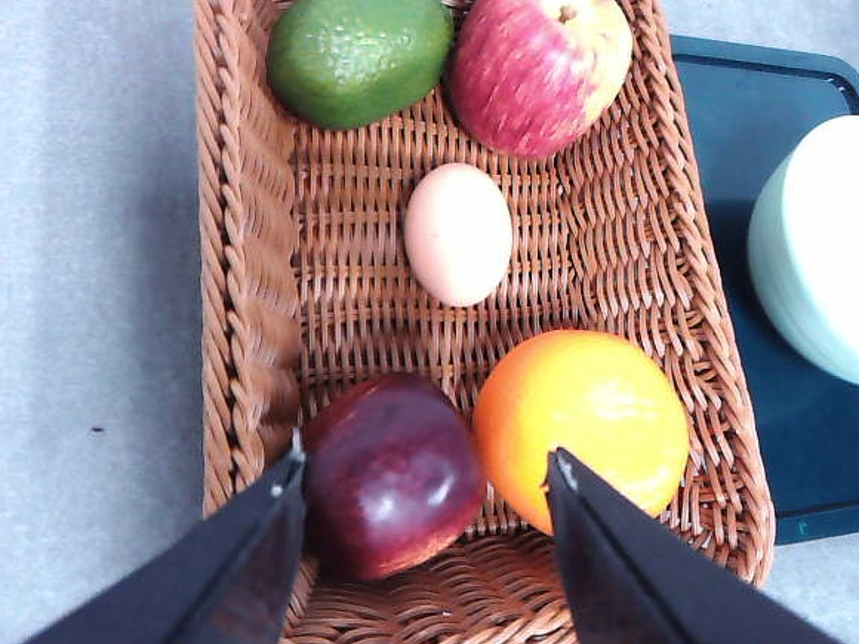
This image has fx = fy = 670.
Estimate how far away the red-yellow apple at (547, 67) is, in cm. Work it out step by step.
Actual size ≈ 6.8 cm
Endpoints: (462, 25), (612, 100)
Apparent size = sqrt((612 - 462)^2 + (100 - 25)^2) = 168 px
Depth = focal length * actual size / apparent size = 670 * 6.8 / 168 = 27.1 cm
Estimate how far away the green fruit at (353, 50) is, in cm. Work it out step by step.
Actual size ≈ 7.5 cm
Endpoints: (273, 87), (444, 9)
Apparent size = sqrt((444 - 273)^2 + (87 - 9)^2) = 188 px
Depth = focal length * actual size / apparent size = 670 * 7.5 / 188 = 26.7 cm
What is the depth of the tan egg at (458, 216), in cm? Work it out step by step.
Actual size ≈ 5.8 cm
Endpoints: (458, 163), (458, 305)
Apparent size = 305 - 163 = 142 px
Depth = focal length * actual size / apparent size = 670 * 5.8 / 142 = 27.4 cm
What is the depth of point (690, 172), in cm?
28.4
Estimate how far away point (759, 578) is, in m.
0.24
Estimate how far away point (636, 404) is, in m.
0.23
